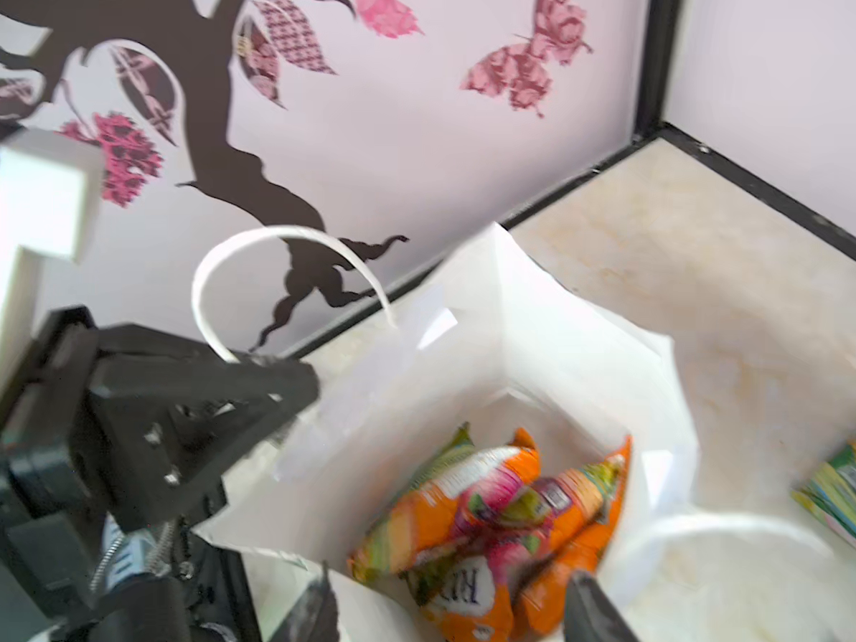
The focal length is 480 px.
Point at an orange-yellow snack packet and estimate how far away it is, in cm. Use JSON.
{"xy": [416, 534], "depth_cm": 32.1}
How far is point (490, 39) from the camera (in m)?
0.536
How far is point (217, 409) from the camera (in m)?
0.213
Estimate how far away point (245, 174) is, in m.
0.499
